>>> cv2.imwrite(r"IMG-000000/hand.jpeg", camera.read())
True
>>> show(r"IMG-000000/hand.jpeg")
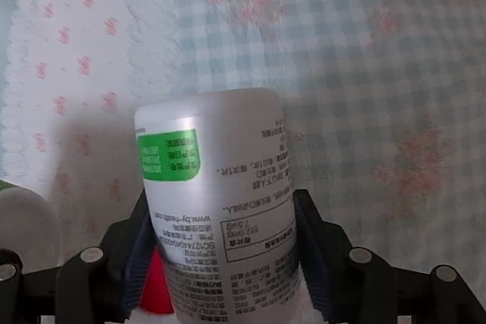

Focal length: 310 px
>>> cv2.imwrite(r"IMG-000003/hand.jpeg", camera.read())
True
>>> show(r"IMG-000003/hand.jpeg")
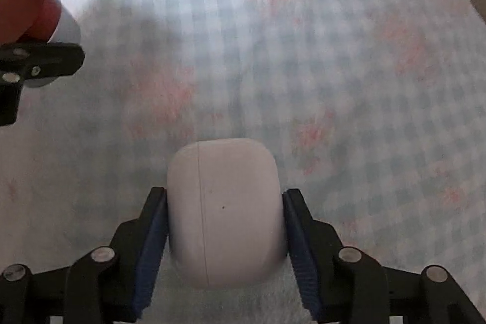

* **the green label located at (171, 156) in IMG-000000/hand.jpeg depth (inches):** 3.1
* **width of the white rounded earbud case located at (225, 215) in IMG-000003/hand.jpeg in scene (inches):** 1.6
